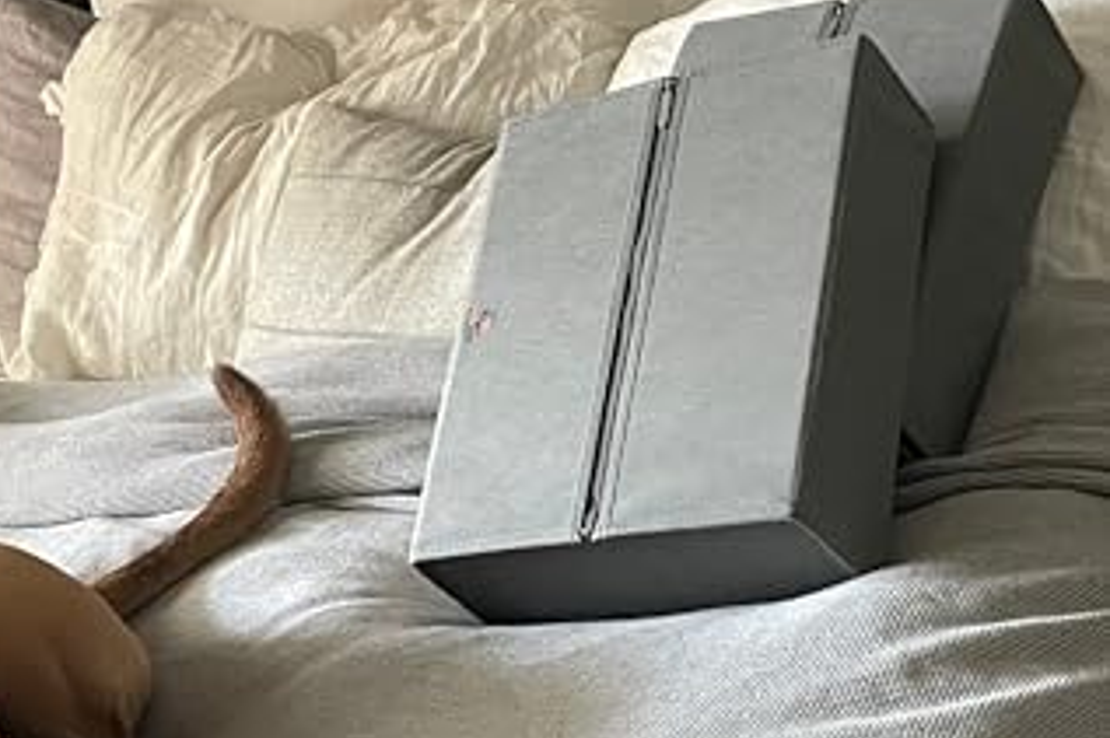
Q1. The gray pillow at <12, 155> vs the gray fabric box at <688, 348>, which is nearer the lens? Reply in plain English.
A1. Weighing the gray pillow at <12, 155> against the gray fabric box at <688, 348> for camera distance, the nearer is the gray fabric box.

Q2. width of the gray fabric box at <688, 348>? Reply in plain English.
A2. The gray fabric box at <688, 348> measures 0.31 m across.

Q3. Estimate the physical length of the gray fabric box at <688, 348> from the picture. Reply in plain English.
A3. The longest side of the gray fabric box at <688, 348> is approximately 0.45 m.

